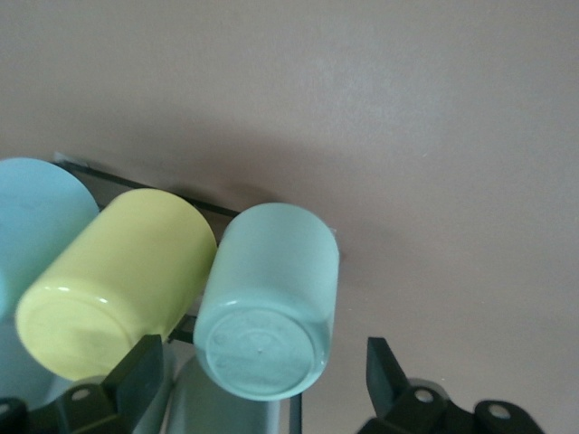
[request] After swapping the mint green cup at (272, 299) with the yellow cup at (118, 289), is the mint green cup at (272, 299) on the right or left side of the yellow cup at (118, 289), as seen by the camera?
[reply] left
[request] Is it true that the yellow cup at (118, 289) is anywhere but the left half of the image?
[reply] no
